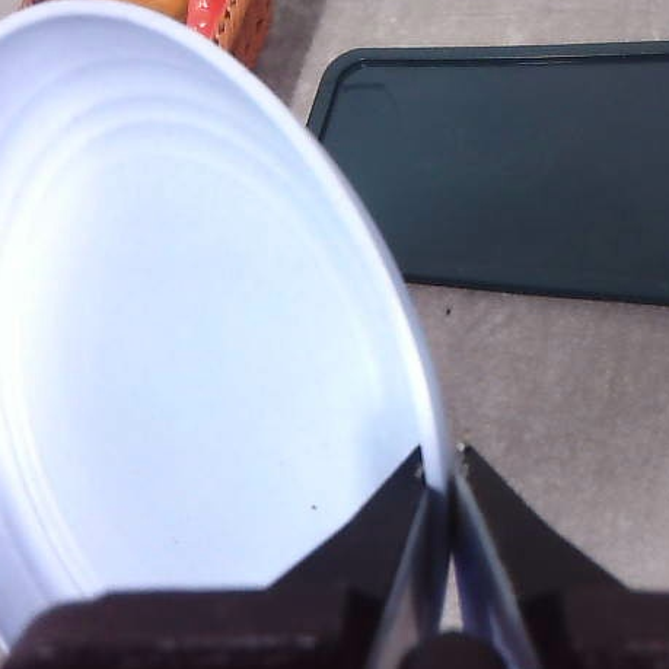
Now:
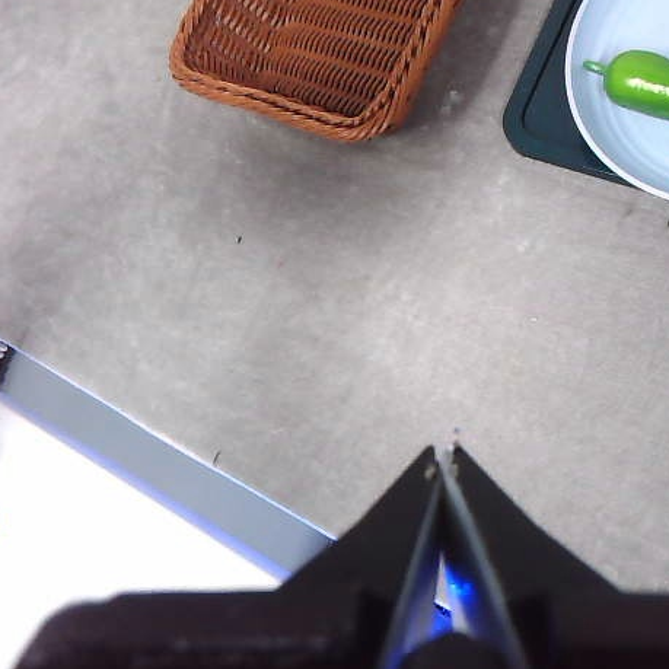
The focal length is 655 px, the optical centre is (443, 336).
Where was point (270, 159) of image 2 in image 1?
hidden
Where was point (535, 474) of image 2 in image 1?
hidden
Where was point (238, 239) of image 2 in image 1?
hidden
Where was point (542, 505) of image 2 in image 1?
hidden
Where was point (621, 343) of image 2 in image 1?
hidden
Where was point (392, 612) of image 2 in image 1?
on the gripper
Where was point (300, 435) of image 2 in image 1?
hidden
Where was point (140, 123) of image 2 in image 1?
out of view
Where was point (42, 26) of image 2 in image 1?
out of view
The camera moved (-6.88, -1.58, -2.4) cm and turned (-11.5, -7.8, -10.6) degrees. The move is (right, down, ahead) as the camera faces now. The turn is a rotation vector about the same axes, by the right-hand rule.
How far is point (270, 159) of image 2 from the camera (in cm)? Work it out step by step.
Same point in image 1: hidden, so can't triangulate
Estimated depth ≈ 48.5 cm
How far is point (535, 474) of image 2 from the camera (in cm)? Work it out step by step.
Same point in image 1: hidden, so can't triangulate
Estimated depth ≈ 37.0 cm
